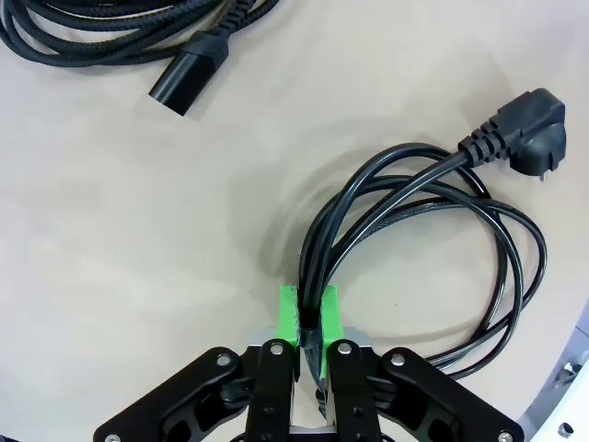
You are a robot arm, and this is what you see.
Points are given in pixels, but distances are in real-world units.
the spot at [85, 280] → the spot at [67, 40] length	0.12 m.
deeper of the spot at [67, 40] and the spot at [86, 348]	The spot at [86, 348].
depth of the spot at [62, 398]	0.17 m.
